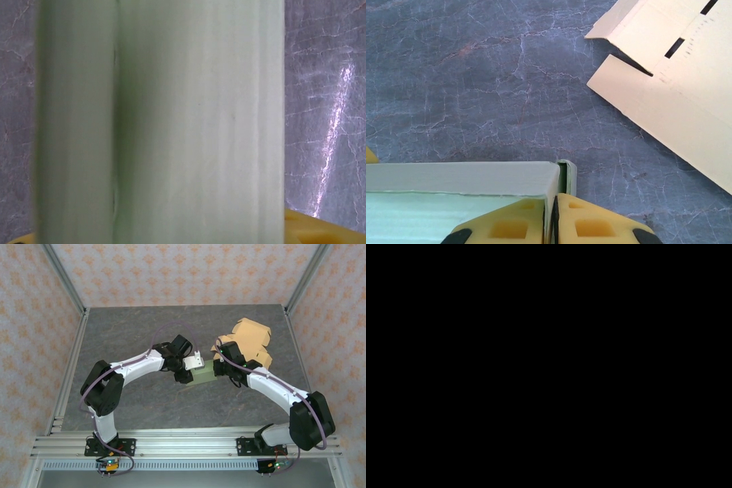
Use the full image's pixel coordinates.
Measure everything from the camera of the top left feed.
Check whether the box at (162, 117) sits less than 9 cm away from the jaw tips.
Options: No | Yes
Yes
